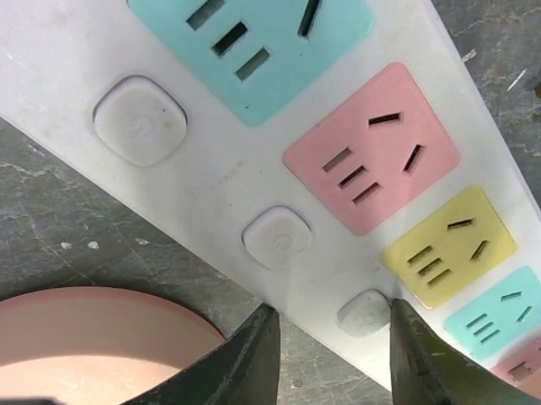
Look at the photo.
The width across the push button @ (365, 312) works out to 16 millimetres.
The camera's distance to the push button @ (365, 312) comes out to 145 millimetres.
